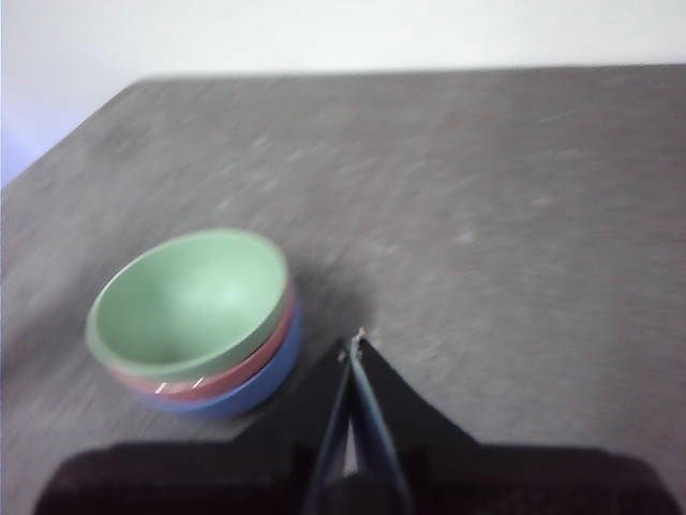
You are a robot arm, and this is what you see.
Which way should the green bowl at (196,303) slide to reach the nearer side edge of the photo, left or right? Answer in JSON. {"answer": "left"}
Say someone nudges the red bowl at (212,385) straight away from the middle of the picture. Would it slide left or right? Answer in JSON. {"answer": "left"}
